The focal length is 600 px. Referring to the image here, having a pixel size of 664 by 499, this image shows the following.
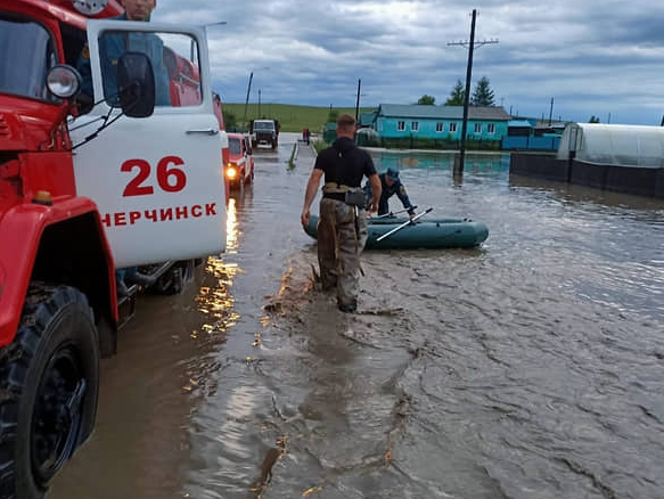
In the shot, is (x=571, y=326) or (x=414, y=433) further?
(x=571, y=326)

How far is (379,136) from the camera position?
216ft

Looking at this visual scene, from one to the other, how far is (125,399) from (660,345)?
4913 mm

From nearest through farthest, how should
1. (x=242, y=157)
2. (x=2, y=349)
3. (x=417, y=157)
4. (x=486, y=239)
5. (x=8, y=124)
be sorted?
(x=2, y=349)
(x=8, y=124)
(x=486, y=239)
(x=242, y=157)
(x=417, y=157)

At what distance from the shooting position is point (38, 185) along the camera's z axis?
3185 mm

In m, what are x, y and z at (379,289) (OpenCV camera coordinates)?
(0.61, 0.52, 7.68)

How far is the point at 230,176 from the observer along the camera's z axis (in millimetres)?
16370

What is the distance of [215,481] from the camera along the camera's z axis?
10.9 feet

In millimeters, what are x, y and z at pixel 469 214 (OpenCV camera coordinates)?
(3697, -934, 15968)

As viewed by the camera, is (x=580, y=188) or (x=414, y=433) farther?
(x=580, y=188)

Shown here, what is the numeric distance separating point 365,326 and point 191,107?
289cm

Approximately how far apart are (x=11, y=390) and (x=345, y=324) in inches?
160

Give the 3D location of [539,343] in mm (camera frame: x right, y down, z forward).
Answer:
(2003, 906, 5785)

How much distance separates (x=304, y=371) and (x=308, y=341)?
76cm

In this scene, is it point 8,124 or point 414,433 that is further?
point 414,433

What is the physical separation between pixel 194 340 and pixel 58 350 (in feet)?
9.04

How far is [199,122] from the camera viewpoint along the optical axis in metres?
4.35

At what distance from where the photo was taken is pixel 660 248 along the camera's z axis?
11494 mm

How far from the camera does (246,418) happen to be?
4.07m

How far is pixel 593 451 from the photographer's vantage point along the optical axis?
3770 millimetres

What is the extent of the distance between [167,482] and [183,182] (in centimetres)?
203

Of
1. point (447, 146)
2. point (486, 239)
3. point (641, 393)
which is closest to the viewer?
point (641, 393)

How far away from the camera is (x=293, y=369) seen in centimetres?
494
